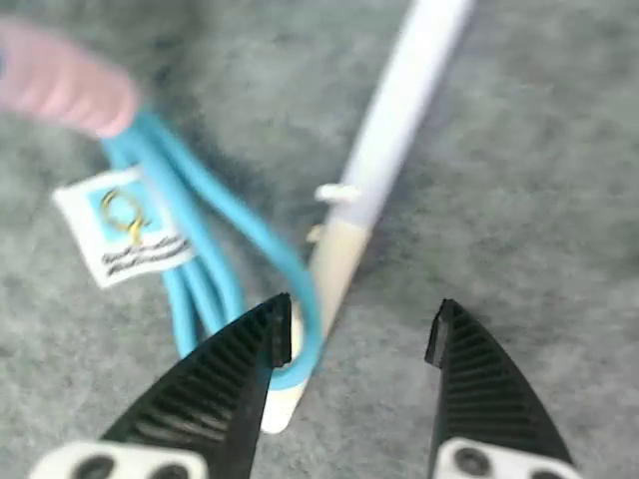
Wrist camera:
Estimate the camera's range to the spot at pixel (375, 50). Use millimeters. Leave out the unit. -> 118
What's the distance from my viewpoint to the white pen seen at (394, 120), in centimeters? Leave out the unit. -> 11.9
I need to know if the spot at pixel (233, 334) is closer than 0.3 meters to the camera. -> Yes.
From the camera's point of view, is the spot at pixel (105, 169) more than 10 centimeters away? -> Yes.
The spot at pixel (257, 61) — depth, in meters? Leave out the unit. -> 0.119
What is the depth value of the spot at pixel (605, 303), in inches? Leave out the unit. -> 5.4
